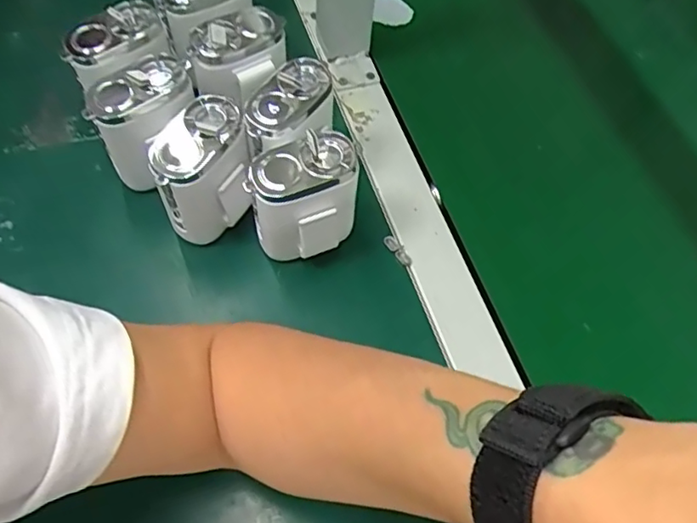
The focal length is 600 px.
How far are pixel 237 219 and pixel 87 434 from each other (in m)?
0.217

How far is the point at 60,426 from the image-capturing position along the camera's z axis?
0.722 ft

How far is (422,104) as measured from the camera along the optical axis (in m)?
0.516

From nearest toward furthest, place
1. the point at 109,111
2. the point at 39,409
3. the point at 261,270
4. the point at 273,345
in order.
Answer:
the point at 39,409
the point at 273,345
the point at 109,111
the point at 261,270

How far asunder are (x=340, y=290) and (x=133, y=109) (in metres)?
0.190

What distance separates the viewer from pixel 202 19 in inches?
16.16

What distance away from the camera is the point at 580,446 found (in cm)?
17.0

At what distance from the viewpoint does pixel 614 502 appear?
0.510 ft

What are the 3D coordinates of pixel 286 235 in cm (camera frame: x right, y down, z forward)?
(-4.1, -1.7, 39.3)

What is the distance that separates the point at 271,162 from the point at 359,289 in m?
0.131

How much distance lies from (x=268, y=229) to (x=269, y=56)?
0.410 ft

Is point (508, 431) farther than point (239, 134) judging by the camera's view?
No

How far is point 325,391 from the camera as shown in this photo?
244 millimetres

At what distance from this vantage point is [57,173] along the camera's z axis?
45.4 cm

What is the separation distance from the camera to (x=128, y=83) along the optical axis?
1.277 feet

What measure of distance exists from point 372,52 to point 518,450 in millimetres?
410

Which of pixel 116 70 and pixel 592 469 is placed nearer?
pixel 592 469

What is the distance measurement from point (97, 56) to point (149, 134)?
0.067 metres

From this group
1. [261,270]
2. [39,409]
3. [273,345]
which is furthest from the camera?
[261,270]

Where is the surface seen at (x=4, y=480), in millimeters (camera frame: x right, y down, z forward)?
(-122, 78, 211)

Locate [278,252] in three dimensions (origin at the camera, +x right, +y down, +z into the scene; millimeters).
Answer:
(-48, -6, 410)

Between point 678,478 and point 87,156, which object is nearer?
point 678,478

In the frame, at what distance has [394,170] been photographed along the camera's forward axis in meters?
0.462
